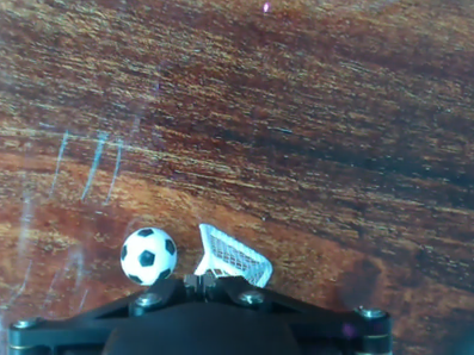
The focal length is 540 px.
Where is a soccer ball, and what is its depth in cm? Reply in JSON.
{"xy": [149, 249], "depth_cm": 33.3}
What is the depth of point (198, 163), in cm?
36.2
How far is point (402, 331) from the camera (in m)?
0.39
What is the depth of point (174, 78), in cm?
35.3
